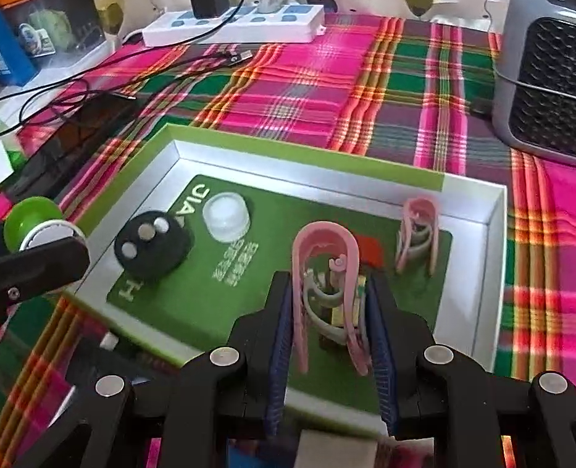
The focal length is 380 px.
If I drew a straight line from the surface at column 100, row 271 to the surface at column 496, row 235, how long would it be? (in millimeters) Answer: About 245 millimeters.
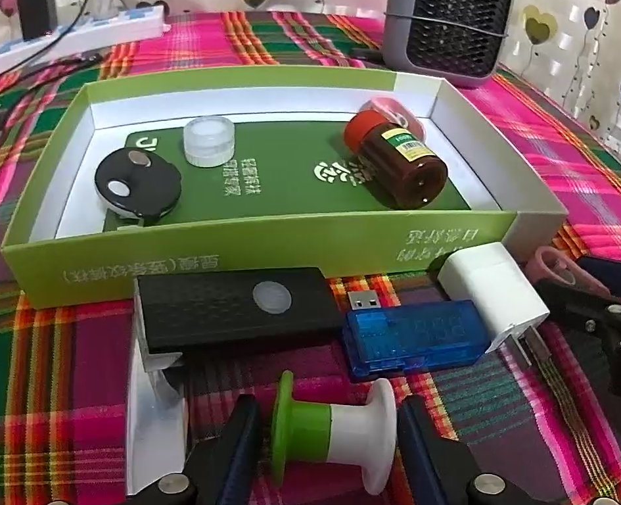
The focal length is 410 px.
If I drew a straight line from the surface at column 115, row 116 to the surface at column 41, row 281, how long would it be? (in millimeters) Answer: About 142 millimeters.
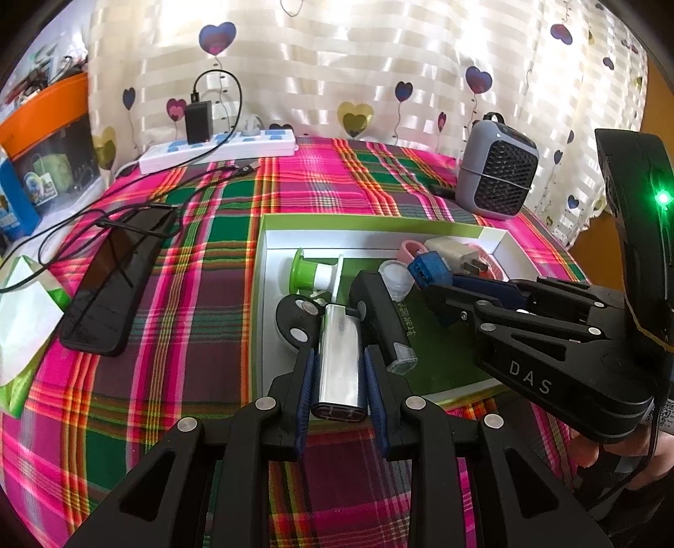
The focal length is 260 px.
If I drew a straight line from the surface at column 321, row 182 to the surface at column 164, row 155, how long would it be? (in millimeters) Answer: About 245 millimeters.
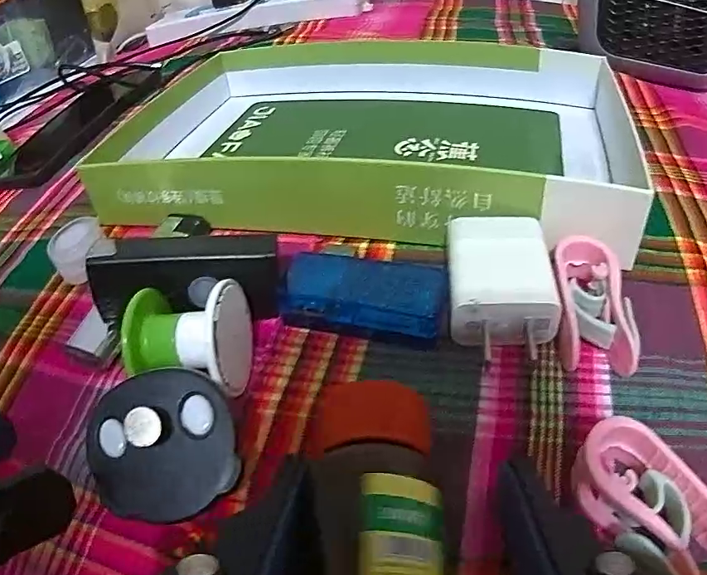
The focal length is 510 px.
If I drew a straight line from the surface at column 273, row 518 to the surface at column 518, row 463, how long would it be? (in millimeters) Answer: About 54 millimeters.
